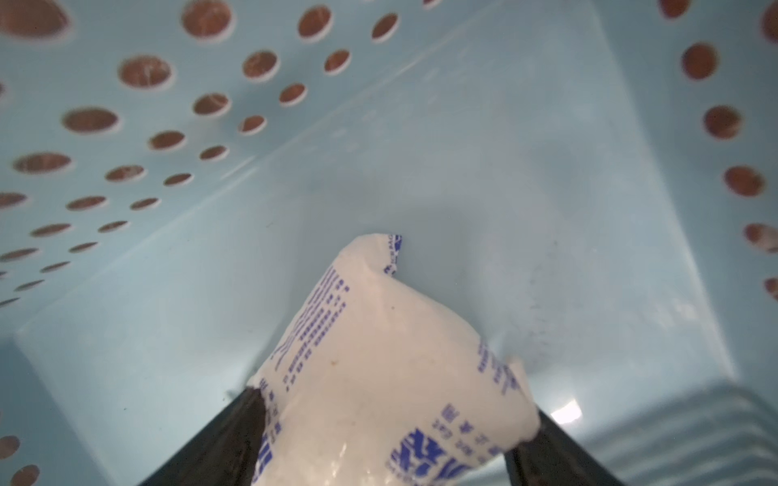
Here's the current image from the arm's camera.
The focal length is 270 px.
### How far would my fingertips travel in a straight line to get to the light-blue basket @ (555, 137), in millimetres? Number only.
101

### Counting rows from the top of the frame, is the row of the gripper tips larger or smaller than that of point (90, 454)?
smaller

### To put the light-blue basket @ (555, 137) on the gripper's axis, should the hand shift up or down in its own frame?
up

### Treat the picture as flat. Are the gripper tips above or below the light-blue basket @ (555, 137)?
below

